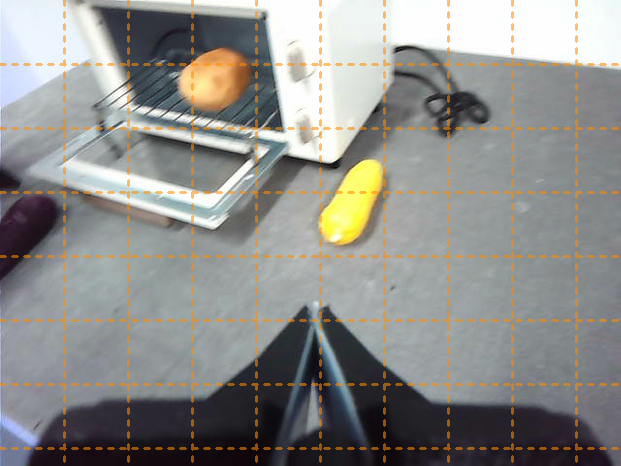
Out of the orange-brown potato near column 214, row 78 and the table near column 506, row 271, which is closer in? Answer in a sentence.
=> Comparing the orange-brown potato near column 214, row 78 with the table near column 506, row 271, the nearer to the camera is the table.
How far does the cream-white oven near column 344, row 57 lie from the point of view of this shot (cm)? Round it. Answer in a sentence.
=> In this image, the depth of the cream-white oven near column 344, row 57 is roughly 47 cm.
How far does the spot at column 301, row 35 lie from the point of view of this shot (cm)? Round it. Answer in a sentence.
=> The distance between the lens and the spot at column 301, row 35 is 43 cm.
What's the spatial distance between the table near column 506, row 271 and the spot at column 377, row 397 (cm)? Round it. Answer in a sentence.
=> The straight-line distance between the table near column 506, row 271 and the spot at column 377, row 397 is 39 cm.
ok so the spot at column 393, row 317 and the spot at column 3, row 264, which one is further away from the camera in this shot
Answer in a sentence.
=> Between the spot at column 393, row 317 and the spot at column 3, row 264, the more distant from the lens is the spot at column 3, row 264.
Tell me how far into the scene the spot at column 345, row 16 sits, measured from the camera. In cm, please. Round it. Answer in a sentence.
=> The z-distance from the camera to the spot at column 345, row 16 is 45 cm.
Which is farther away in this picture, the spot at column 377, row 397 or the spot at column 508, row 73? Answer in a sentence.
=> Comparing the spot at column 508, row 73 and the spot at column 377, row 397, the more distant object is the spot at column 508, row 73.
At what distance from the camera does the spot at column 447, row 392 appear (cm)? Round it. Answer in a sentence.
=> Measured from the camera, the spot at column 447, row 392 is 35 cm away.
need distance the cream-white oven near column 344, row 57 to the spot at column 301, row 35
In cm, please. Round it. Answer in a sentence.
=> The Euclidean distance from the cream-white oven near column 344, row 57 to the spot at column 301, row 35 measures 6 cm.
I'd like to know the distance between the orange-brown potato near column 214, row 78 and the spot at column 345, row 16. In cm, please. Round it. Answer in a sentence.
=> The Euclidean distance from the orange-brown potato near column 214, row 78 to the spot at column 345, row 16 measures 16 cm.
